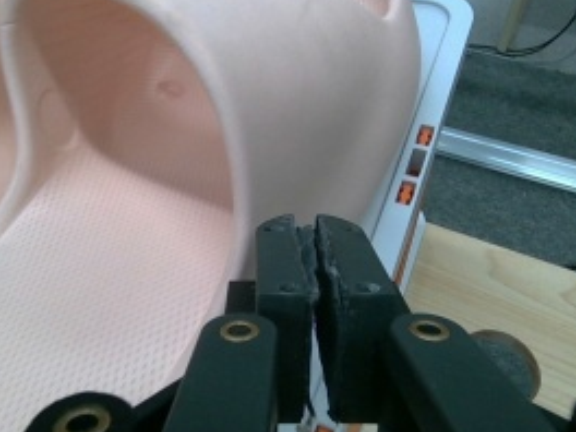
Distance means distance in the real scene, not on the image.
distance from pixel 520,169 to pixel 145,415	125.1 centimetres
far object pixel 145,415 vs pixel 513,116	pixel 513,116
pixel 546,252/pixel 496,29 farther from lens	pixel 496,29
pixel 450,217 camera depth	111.7 centimetres
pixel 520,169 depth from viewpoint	116.3 centimetres
